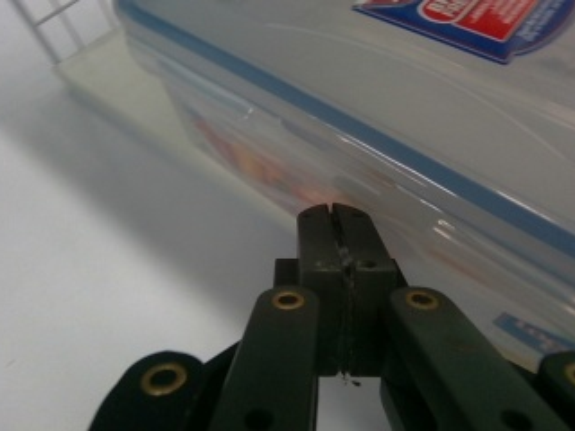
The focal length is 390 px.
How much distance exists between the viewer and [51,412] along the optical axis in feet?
0.46

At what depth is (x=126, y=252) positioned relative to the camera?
17.0 centimetres

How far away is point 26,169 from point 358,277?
19.3cm

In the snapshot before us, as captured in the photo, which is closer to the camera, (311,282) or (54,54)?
(311,282)

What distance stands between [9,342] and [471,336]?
168 mm

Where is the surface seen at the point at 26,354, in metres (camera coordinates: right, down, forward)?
(-0.099, 0.053, 0.150)

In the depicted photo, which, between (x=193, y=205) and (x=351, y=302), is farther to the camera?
(x=193, y=205)

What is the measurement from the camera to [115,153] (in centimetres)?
19.9

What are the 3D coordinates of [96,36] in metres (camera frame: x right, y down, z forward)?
(-0.119, -0.111, 0.244)

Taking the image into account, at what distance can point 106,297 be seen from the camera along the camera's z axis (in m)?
0.16

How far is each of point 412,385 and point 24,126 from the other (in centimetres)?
23.6

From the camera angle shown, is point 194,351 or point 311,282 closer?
point 311,282

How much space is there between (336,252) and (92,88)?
7.10 inches

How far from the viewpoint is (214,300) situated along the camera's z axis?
0.510ft

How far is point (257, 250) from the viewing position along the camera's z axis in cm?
16.5

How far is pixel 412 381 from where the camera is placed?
6.3cm

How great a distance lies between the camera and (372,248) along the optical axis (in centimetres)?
8.3

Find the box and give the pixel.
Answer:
[491,126]
